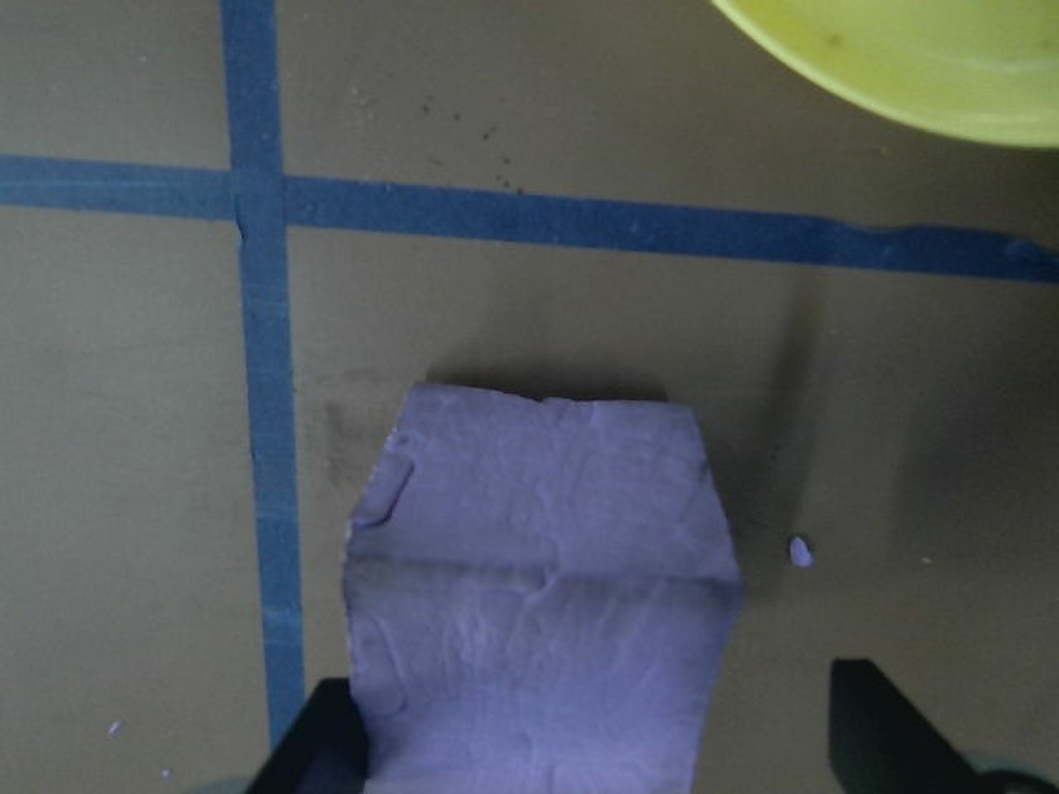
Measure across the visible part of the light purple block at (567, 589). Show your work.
Real size ≈ 5.9 cm
Edge pixels: (345, 589), (738, 589)
Size in pixels = 738 − 345 = 393 px
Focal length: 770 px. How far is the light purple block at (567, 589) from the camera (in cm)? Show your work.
Depth = focal length × real size / size in pixels = 770 × 5.9 / 393 = 11.6 cm
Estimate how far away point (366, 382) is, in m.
0.17
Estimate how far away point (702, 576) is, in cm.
11.4
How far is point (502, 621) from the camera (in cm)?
11.5
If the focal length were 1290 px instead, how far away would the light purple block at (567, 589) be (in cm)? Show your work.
Depth = focal length × real size / size in pixels = 1290 × 5.9 / 393 = 19.4 cm
